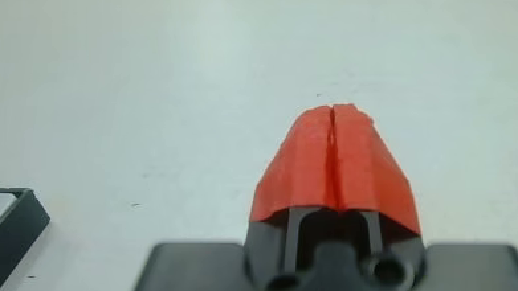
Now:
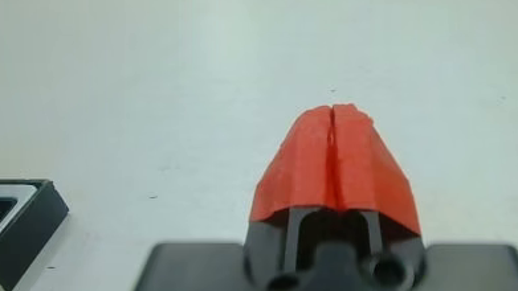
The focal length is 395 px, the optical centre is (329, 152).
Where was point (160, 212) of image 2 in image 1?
[145, 218]
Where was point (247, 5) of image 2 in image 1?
[235, 7]
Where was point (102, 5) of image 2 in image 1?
[88, 8]
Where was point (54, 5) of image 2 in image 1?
[39, 8]
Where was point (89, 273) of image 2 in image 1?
[71, 282]
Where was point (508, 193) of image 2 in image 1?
[495, 195]
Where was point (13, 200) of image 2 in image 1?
out of view
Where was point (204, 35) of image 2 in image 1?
[191, 37]
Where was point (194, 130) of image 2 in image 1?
[180, 134]
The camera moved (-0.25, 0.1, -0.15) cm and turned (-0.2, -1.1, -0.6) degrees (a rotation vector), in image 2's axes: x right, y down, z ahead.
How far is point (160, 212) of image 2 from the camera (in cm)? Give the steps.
In image 1: (145, 218)
Lens distortion: small
Corrected for the turn = (145, 218) rotated by (0.2, 1.1, 0.6) degrees = (154, 214)
Shift in x = 154 - 160 = -6 px, too small to triangulate
Depth ~ 19.0 cm
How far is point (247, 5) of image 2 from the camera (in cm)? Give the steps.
In image 1: (235, 7)
Lens distortion: small
Corrected for the turn = (235, 7) rotated by (0.2, 1.1, 0.6) degrees = (244, 5)
Shift in x = 244 - 247 = -3 px, too small to triangulate
Depth ~ 47.0 cm
